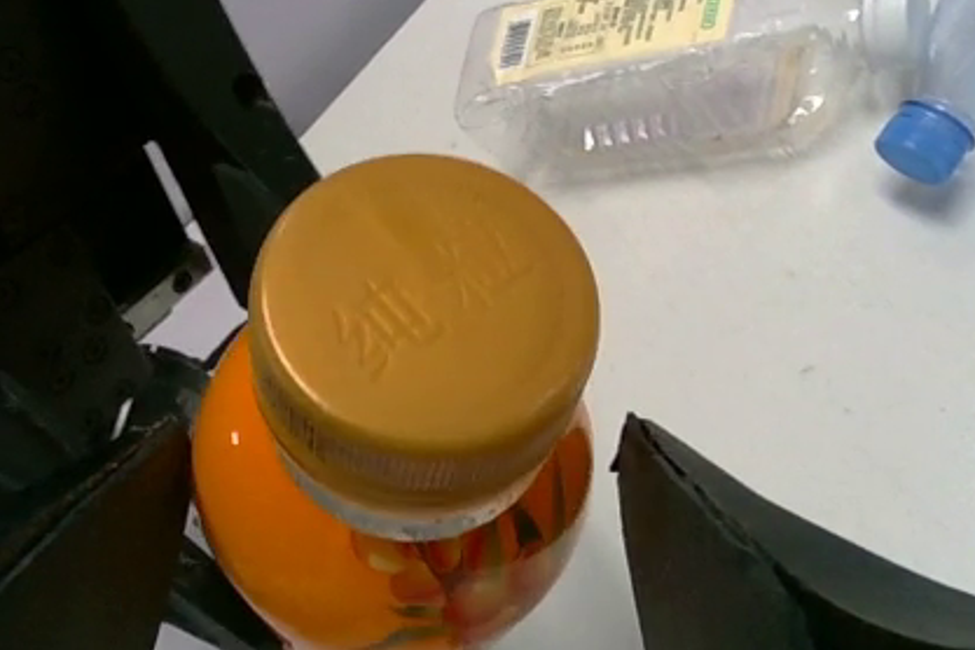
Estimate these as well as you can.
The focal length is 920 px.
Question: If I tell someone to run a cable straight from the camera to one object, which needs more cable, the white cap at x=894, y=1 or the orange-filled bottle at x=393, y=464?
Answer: The white cap.

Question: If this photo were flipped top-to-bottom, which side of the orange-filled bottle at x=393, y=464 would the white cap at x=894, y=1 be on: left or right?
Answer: Right.

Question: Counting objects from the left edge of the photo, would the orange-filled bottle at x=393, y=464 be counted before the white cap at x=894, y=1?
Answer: Yes.

